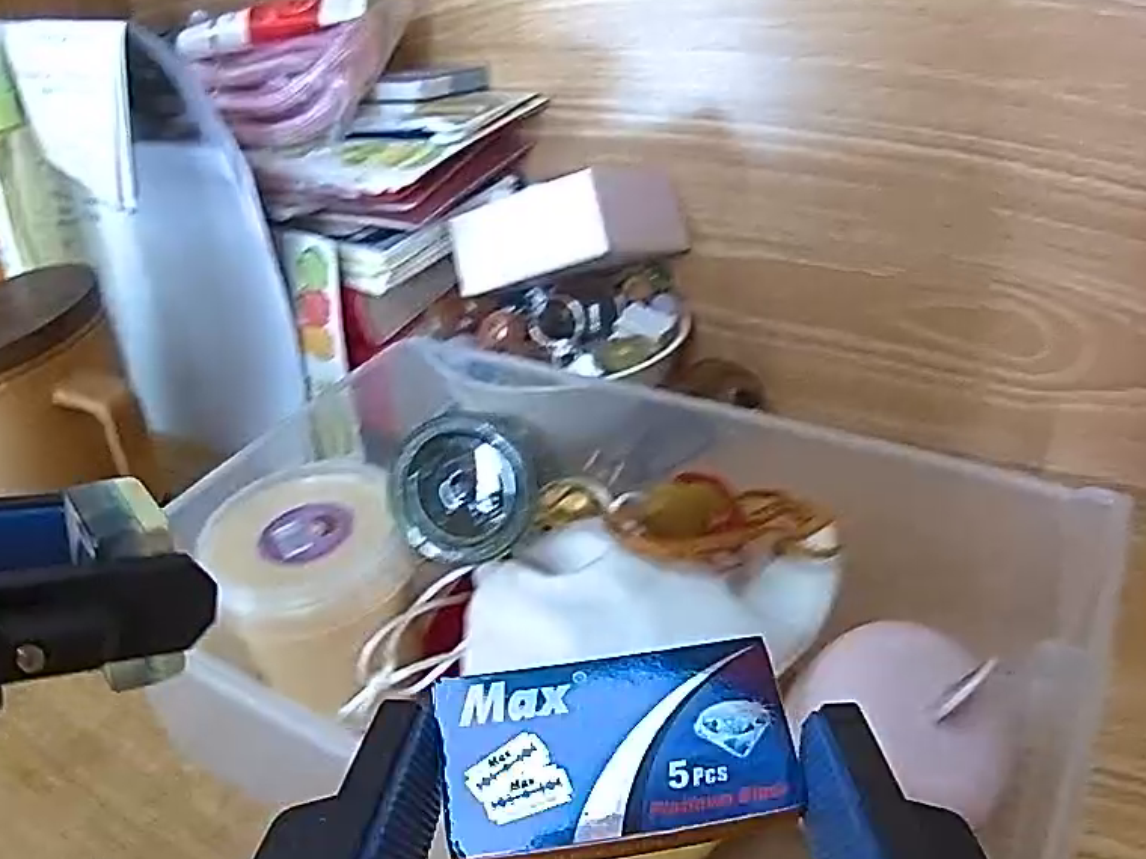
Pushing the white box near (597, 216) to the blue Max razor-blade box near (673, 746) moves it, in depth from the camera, closer
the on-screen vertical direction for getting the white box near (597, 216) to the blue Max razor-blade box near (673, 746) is down
